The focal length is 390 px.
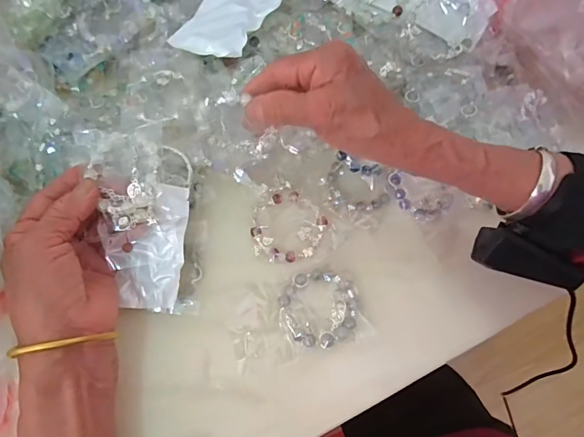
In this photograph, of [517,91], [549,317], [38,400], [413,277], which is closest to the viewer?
[38,400]

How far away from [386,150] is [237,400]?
20.5 cm

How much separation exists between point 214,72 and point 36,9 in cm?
16.8

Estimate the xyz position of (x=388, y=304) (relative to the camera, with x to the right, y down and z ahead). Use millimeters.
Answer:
(76, 68, 307)

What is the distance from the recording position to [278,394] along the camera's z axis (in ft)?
0.93

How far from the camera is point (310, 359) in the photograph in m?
0.29

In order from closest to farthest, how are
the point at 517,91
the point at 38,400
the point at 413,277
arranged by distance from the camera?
the point at 38,400, the point at 413,277, the point at 517,91

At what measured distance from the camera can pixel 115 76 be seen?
38.3 centimetres

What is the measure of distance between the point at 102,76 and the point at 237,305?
26.3cm

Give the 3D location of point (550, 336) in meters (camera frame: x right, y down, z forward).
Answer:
(0.748, 0.341, 1.127)

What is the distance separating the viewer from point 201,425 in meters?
0.28

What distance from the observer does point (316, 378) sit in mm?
290

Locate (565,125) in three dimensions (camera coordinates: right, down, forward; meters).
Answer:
(0.262, -0.089, 0.374)

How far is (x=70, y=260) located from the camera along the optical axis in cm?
24.8

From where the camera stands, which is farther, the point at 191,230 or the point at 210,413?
the point at 191,230

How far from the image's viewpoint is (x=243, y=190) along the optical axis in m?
0.34

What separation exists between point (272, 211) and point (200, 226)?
6.3 centimetres

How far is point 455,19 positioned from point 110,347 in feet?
1.31

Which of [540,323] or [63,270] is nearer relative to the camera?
[63,270]

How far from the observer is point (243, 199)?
335mm

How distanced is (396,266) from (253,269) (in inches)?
4.63

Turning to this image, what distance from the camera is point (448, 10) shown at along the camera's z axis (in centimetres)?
36.4
